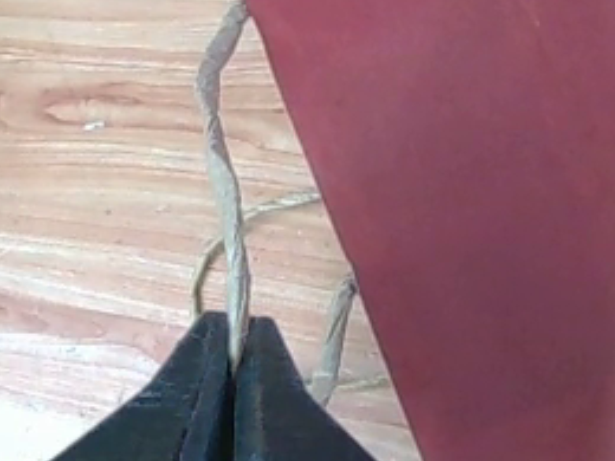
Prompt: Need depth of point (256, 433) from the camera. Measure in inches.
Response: 3.7

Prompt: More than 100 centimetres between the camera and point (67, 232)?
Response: no

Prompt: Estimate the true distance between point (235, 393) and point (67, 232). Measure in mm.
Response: 298

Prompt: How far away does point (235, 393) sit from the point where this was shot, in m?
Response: 0.111

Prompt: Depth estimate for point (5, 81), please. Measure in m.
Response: 0.420

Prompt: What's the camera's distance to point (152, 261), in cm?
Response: 37.8

